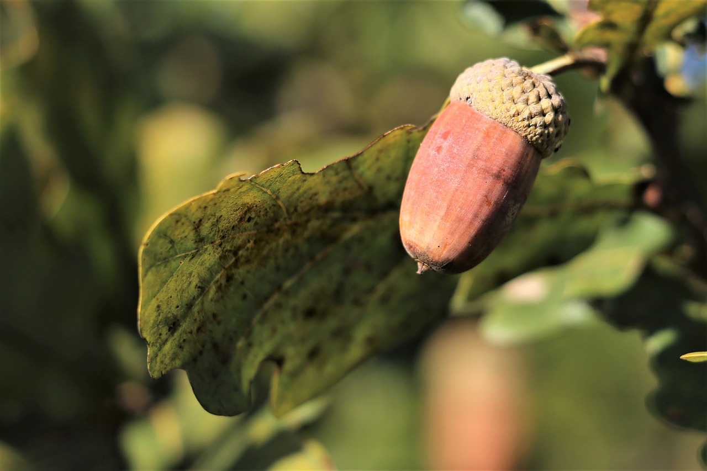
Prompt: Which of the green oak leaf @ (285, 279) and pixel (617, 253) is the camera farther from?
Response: pixel (617, 253)

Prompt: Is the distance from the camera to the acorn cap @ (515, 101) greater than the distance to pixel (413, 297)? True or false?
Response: false

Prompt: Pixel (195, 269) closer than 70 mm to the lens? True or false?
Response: false

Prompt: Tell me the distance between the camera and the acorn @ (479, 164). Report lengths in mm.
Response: 126 mm

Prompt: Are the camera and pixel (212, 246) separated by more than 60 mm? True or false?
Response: true

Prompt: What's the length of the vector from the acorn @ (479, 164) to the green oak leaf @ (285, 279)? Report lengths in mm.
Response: 35 mm

